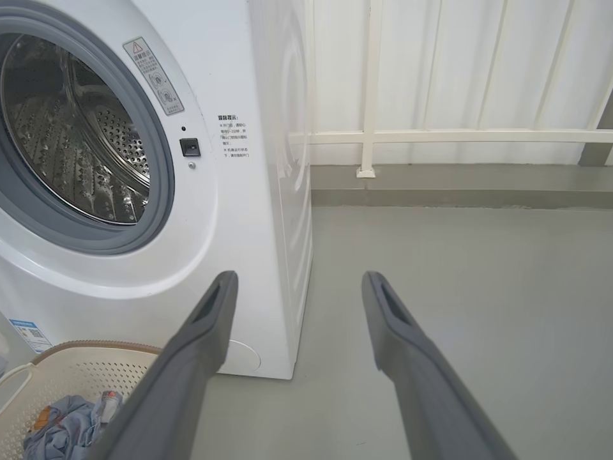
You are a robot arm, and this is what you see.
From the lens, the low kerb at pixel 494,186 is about 109 centimetres away.
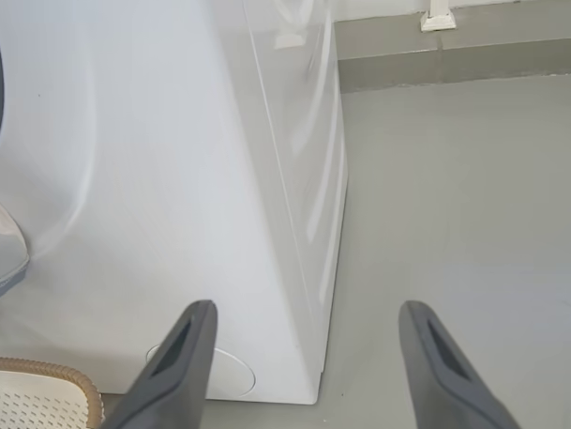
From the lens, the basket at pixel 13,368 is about 41 centimetres away.
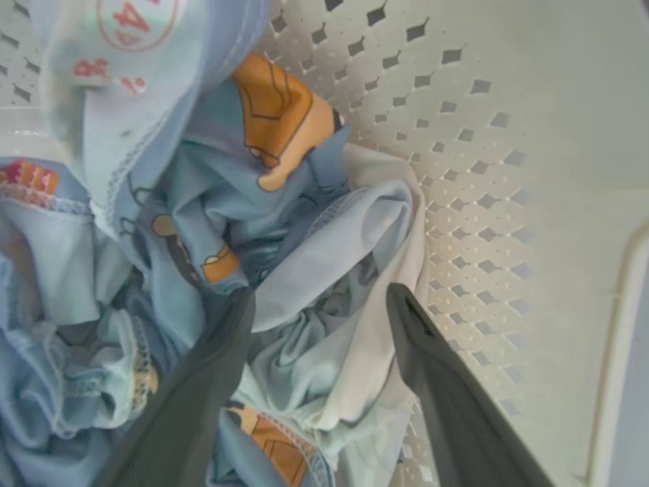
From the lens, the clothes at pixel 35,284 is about 9 centimetres away.
